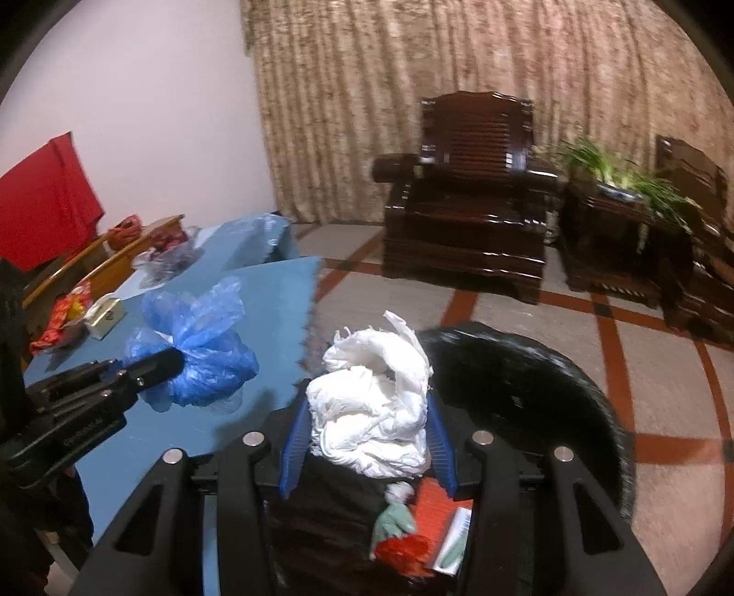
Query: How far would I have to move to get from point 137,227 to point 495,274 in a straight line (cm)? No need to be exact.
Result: That's roughly 190 centimetres.
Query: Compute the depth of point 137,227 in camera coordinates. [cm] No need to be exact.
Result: That's 115 centimetres.
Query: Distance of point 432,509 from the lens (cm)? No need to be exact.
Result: Roughly 34 centimetres from the viewpoint.
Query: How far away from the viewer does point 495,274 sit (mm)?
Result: Maybe 1161 millimetres.
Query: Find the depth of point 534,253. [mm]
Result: 1031 millimetres, roughly.
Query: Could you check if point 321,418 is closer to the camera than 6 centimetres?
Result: Nope.
